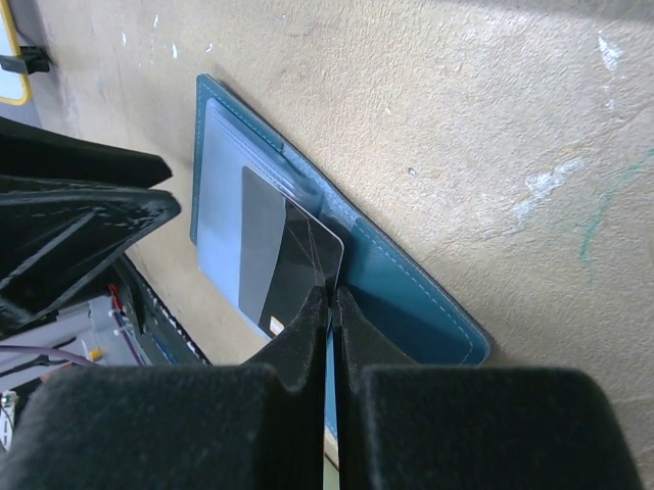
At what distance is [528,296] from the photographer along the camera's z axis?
0.101 meters

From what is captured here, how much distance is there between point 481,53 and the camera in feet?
0.296

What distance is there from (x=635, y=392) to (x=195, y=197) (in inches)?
7.81

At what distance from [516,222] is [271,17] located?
10.8 cm

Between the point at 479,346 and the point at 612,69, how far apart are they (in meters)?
0.074

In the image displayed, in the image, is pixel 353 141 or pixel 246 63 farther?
pixel 246 63

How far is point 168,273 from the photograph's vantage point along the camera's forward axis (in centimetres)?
33.2

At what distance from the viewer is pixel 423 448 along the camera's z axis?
0.098 feet

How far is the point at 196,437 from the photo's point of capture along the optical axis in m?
0.031

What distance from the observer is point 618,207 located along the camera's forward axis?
0.080 metres

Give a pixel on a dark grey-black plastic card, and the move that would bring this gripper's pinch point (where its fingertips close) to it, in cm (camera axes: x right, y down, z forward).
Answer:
[276,255], offset (-2.2, -1.4, 1.4)

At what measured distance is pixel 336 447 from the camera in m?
0.061

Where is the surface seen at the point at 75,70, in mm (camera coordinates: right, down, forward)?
(-228, -158, 349)

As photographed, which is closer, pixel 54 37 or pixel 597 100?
pixel 597 100

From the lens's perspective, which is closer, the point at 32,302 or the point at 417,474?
the point at 417,474

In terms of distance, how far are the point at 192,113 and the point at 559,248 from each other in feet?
0.600

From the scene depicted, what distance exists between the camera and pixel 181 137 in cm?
22.5

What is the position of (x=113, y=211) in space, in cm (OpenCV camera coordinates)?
(-9.6, -1.7, 17.4)
